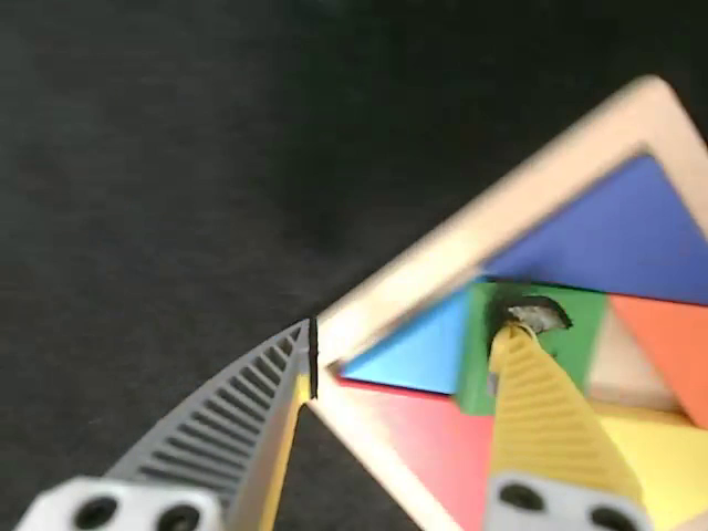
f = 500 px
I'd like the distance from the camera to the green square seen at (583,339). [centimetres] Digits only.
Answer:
13.0
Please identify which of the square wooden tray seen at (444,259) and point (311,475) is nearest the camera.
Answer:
square wooden tray seen at (444,259)
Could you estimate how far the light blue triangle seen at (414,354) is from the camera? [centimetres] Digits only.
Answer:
13.7
